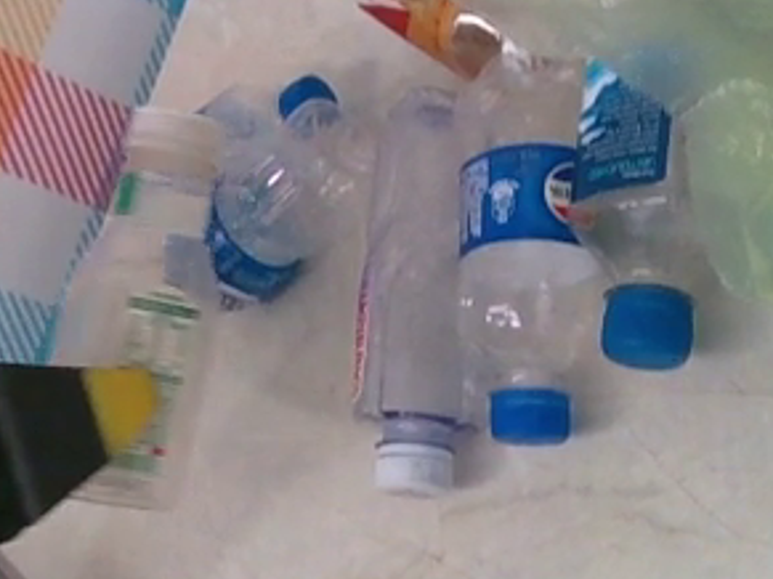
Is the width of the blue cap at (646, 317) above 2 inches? no
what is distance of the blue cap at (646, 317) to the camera 36.0 centimeters
